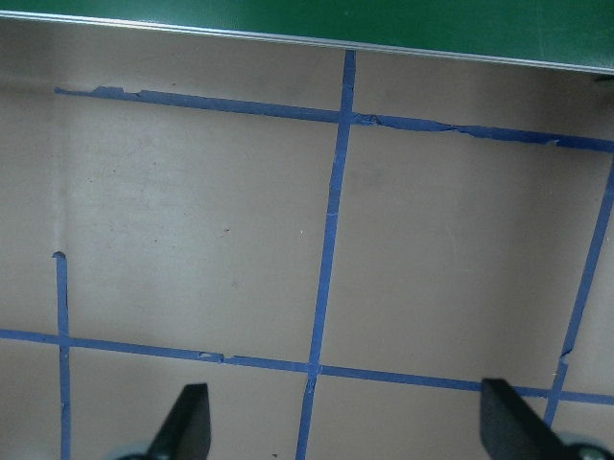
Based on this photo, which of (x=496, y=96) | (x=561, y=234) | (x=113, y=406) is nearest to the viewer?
(x=496, y=96)

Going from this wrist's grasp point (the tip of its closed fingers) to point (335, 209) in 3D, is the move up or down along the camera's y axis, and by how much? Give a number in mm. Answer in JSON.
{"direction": "up", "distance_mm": 76}

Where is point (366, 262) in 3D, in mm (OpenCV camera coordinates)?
(50, 32, 408)

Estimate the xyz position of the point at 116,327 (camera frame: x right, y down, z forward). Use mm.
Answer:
(-190, 97, 430)

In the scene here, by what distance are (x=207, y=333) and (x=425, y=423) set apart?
0.772 ft

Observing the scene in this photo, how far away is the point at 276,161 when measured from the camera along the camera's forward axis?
389 mm

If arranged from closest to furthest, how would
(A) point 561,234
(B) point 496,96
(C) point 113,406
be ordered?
(B) point 496,96 < (A) point 561,234 < (C) point 113,406

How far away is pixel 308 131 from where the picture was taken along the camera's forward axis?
0.382 m

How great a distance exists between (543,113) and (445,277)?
16.4cm

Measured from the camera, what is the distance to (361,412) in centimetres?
44.4

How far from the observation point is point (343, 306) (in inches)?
16.48

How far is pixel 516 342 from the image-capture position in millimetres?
422

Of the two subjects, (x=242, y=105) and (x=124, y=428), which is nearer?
(x=242, y=105)

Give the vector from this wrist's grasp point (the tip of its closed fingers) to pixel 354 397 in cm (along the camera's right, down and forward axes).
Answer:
(3.1, 10.9, 28.1)

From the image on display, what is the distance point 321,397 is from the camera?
0.441 m

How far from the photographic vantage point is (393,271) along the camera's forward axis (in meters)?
0.410

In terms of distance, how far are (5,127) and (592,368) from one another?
1.927 feet

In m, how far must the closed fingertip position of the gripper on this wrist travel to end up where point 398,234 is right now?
0.257

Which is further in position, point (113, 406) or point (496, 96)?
point (113, 406)

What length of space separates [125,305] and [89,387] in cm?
10.1

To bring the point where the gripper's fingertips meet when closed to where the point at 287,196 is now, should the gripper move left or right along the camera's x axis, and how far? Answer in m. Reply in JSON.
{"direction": "left", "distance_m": 0.033}

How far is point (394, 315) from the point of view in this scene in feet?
1.376

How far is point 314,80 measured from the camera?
1.222 feet

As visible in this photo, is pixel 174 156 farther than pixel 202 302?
No

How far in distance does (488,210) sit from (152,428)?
396 millimetres

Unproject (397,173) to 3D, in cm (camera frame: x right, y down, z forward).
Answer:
(7.5, -4.7, 38.9)

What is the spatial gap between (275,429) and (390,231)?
0.773 feet
